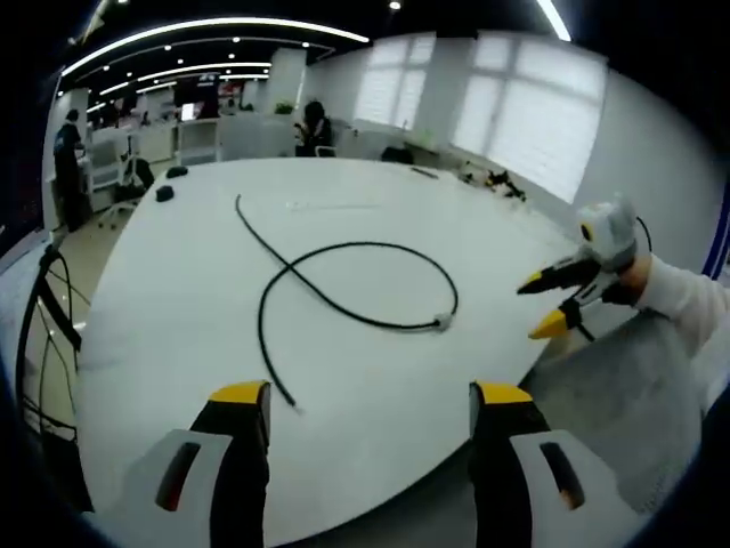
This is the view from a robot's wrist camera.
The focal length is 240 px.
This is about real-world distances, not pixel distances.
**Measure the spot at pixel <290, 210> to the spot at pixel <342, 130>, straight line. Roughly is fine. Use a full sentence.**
The segment joining the spot at pixel <290, 210> and the spot at pixel <342, 130> has a length of 109 in.

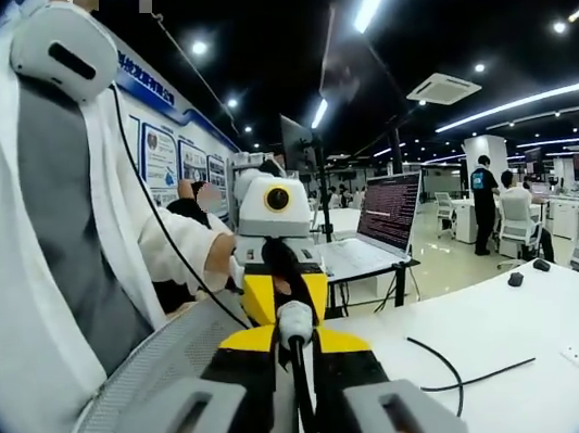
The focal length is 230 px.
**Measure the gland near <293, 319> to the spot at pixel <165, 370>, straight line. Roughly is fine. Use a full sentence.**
The segment joining the gland near <293, 319> and the spot at pixel <165, 370> has a length of 7 in.

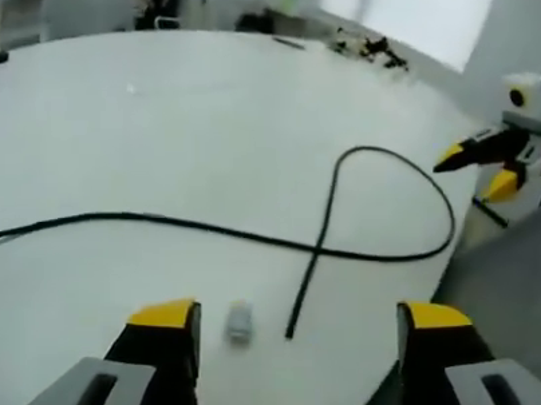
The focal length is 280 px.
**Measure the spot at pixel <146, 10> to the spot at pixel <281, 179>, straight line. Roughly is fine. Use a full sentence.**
The segment joining the spot at pixel <146, 10> and the spot at pixel <281, 179> has a length of 104 in.

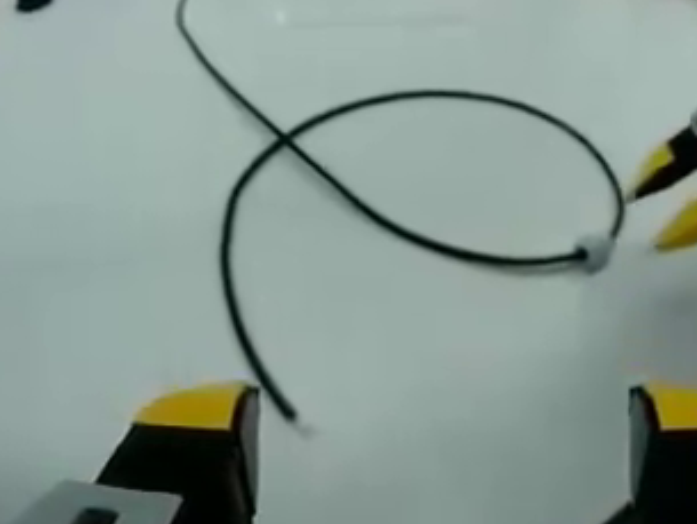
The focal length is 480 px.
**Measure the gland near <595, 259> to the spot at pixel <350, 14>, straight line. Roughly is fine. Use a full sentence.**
The segment joining the gland near <595, 259> and the spot at pixel <350, 14> has a length of 18 in.

